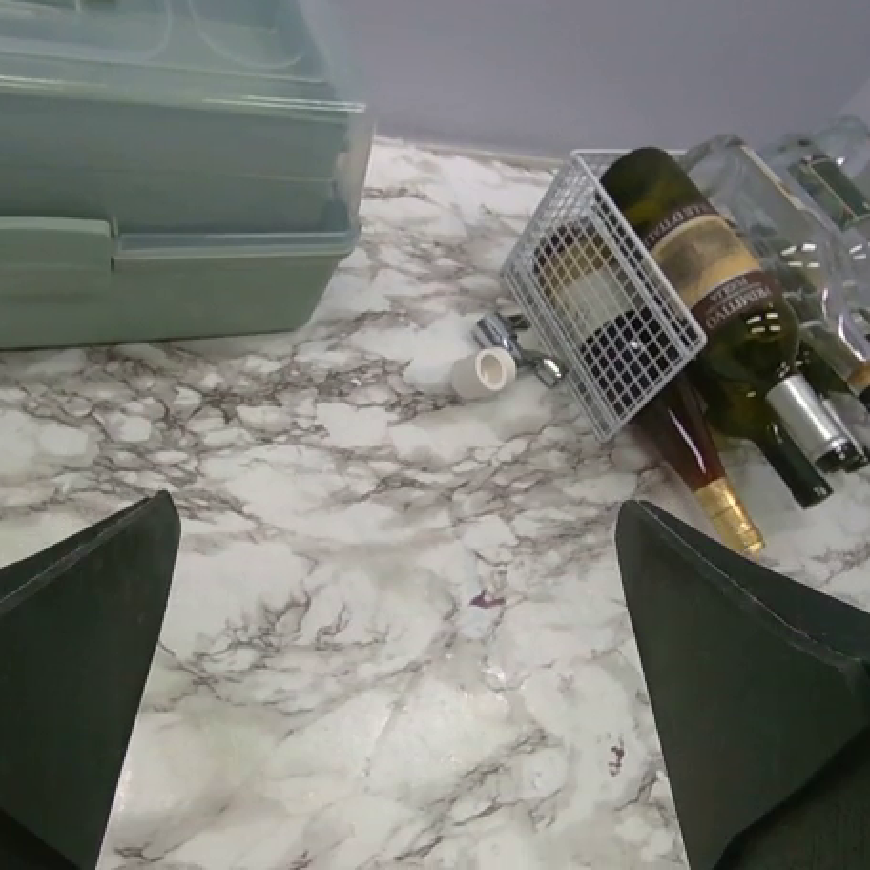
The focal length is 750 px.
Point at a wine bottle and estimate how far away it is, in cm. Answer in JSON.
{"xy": [863, 155], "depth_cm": 69.8}
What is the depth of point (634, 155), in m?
0.604
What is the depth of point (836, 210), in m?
0.631
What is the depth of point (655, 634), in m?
0.126
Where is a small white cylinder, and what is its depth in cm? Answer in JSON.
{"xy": [485, 372], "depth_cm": 60.3}
